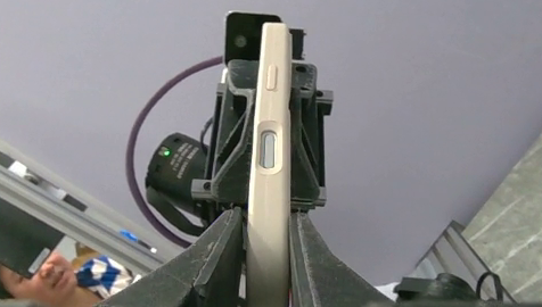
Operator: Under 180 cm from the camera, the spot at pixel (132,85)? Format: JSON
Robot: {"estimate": true}
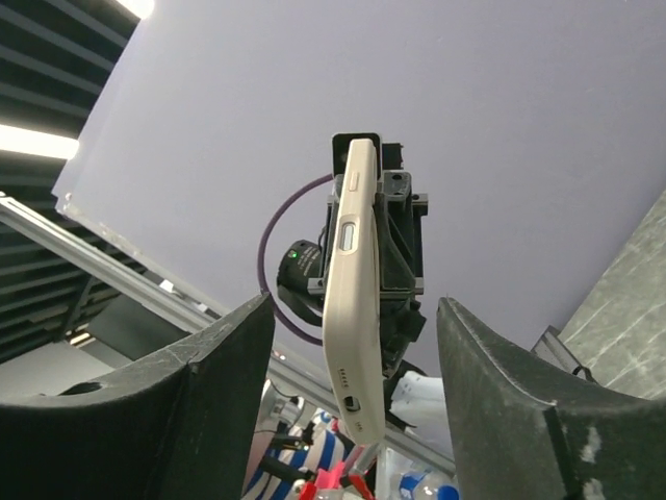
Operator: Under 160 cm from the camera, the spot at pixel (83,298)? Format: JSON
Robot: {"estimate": false}
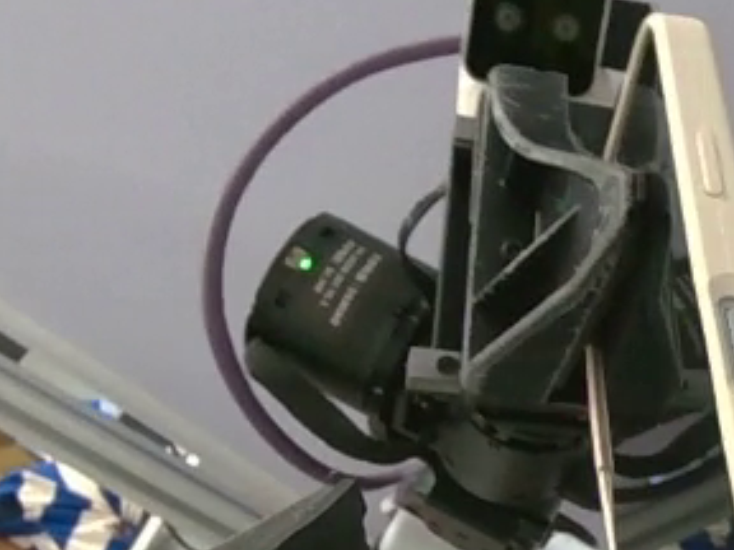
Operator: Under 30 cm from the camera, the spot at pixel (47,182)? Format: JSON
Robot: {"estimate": false}
